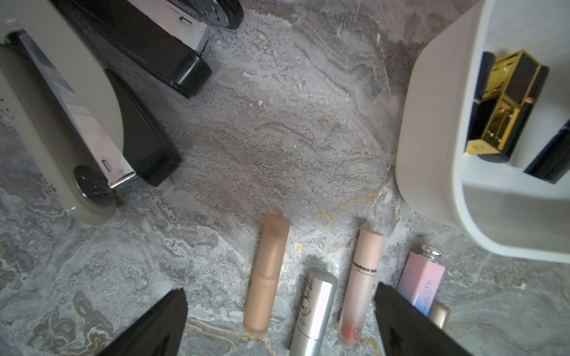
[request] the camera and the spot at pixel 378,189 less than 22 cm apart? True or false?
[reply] True.
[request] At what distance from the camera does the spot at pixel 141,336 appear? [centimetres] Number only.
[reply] 7
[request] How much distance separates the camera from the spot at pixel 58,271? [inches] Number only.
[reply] 6
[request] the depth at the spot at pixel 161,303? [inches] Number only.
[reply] 3
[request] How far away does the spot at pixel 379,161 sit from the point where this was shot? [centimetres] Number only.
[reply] 17
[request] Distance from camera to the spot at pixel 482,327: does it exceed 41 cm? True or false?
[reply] False.
